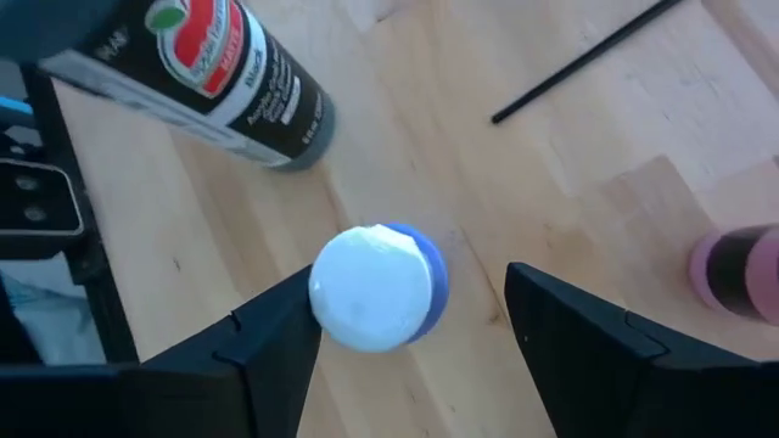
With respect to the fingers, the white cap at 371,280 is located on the left.
